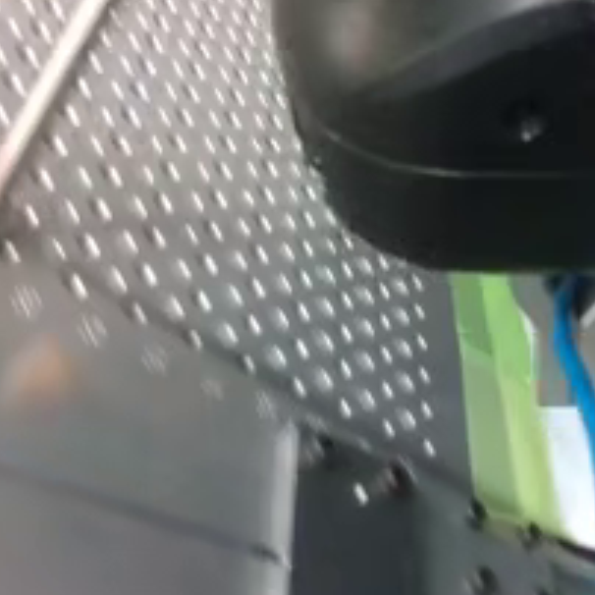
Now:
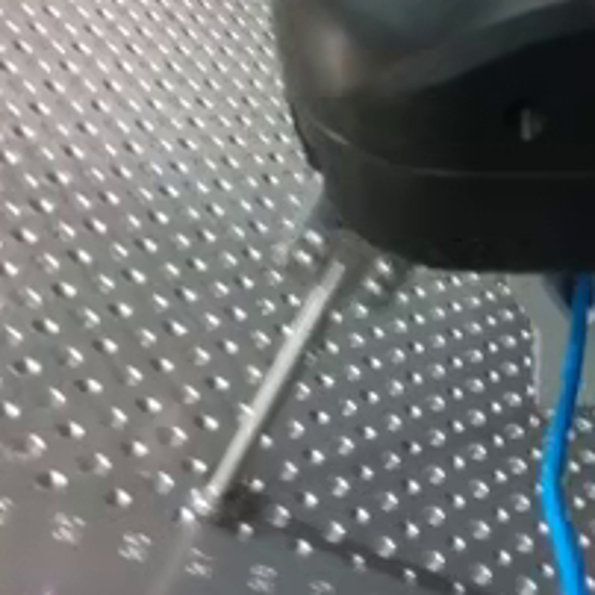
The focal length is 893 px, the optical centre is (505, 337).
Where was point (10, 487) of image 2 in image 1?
out of view
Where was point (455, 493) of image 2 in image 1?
[256, 281]
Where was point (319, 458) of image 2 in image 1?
[108, 213]
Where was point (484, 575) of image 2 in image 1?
[278, 358]
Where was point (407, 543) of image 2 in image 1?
[198, 311]
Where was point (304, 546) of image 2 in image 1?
[81, 286]
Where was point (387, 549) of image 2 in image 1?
[174, 312]
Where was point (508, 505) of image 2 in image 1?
[311, 305]
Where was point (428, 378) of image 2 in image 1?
[241, 175]
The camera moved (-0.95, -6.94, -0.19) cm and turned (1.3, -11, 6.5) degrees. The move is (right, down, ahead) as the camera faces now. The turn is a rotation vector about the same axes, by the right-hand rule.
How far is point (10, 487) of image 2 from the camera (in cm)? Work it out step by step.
Match in image 1: out of view, so can't triangulate
Depth by eye ≈ 26.8 cm
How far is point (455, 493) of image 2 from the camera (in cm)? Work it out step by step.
Match in image 1: (256, 281)
Lens distortion: small
Corrected for the turn = (256, 281) rotated by (-1.3, 11, -6.5) degrees = (430, 321)
Disparity in y = 321 - 493 = -172 px
Pixels from centre = 321 - 337 = -16 px
Depth = (focal length · move down - pixels from centre · move ahead) / disparity = (893 · (-6.94) - (-16) · (-0.19)) / (-172) = (-6197.42 - 3.04) / (-172) = -6200.46 / (-172) = 36.0 cm
